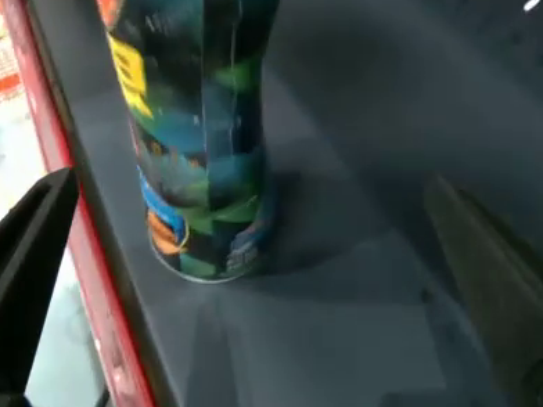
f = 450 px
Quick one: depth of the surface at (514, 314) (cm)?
~9.5 cm
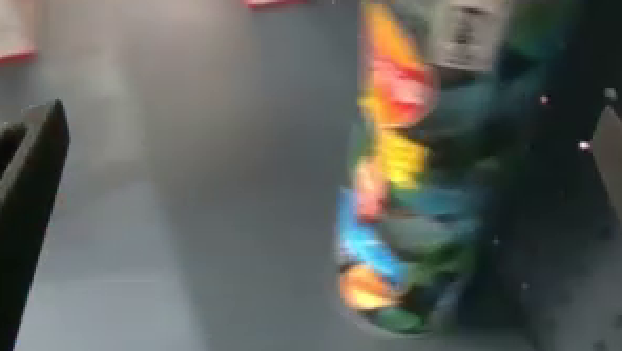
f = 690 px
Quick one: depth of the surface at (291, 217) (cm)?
~39.5 cm
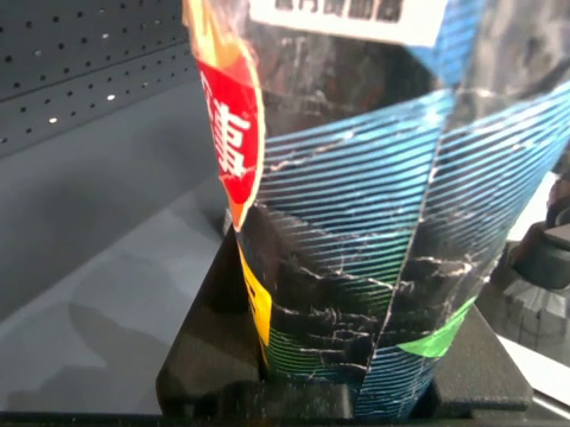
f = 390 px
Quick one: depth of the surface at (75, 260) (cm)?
~30.6 cm
